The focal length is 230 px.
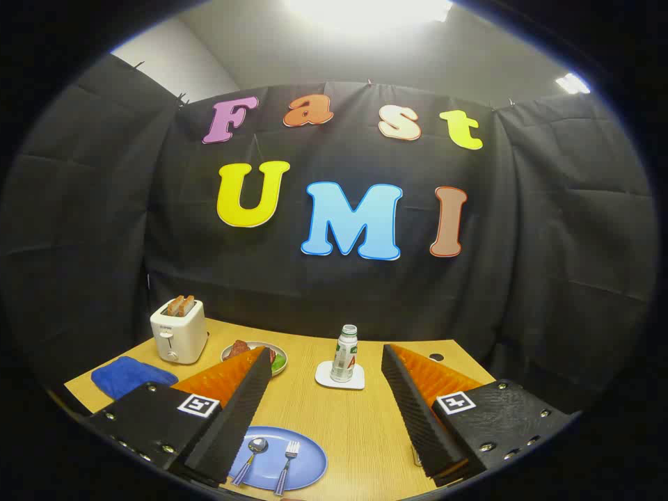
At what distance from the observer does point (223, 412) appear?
59 millimetres

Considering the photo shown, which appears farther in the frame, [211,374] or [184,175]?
[184,175]

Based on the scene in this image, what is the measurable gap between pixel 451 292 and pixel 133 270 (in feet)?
5.019

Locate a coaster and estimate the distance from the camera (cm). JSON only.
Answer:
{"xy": [323, 376], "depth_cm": 56.6}

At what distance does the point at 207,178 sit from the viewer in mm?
861

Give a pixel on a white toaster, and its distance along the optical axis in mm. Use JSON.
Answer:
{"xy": [179, 331], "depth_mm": 478}

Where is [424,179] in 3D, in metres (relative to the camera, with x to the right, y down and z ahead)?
(0.348, -0.313, 0.790)

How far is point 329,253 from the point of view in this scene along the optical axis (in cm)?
83.5

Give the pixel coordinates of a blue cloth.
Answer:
[130, 374]

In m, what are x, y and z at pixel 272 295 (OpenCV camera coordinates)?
(-0.243, 0.203, 0.863)

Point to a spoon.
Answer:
(255,448)

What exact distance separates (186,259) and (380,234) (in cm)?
85.5

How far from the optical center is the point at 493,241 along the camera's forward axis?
75.0 cm

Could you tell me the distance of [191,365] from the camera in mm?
498

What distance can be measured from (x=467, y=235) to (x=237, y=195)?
93.7 centimetres

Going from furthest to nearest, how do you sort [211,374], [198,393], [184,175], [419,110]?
[184,175] → [419,110] → [211,374] → [198,393]

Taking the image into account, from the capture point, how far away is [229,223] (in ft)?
2.823

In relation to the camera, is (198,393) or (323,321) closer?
(198,393)

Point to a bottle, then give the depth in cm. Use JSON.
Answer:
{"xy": [345, 353], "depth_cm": 53.0}

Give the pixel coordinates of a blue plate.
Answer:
(306, 467)

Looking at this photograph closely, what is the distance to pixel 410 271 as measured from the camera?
81.6cm

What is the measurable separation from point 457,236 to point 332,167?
567 mm

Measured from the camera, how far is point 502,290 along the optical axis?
74.4cm
